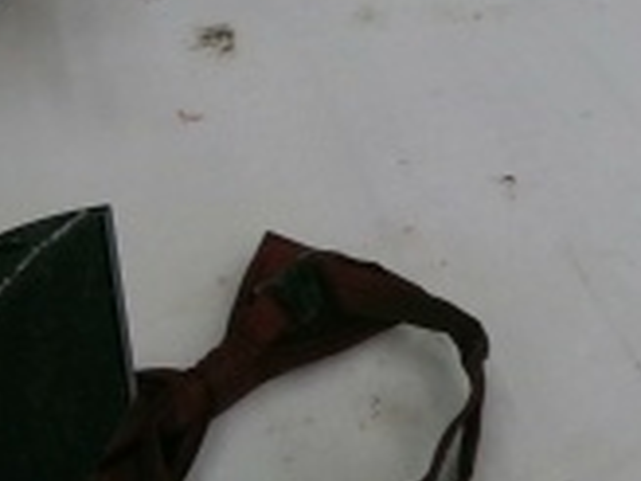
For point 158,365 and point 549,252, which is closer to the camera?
point 158,365

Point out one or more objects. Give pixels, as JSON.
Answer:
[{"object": "bow tie", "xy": [295, 400]}]

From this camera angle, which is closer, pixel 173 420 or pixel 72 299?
pixel 72 299

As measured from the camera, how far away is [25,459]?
0.252 feet

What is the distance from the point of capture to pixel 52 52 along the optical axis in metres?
0.399

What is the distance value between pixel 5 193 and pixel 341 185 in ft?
0.417

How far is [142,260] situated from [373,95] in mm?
126

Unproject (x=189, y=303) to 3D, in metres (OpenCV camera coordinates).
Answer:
(-0.044, 0.021, 0.304)

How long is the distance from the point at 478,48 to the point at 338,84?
0.072 meters

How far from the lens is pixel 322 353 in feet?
0.906

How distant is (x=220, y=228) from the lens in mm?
326

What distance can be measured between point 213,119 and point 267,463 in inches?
6.31

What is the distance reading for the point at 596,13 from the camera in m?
0.415

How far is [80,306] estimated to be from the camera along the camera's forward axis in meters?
0.088

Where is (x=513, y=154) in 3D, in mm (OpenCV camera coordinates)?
(81, -36, 348)

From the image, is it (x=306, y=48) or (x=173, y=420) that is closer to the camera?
(x=173, y=420)

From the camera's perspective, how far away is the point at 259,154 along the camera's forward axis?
35.2 cm

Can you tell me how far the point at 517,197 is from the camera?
13.08 inches
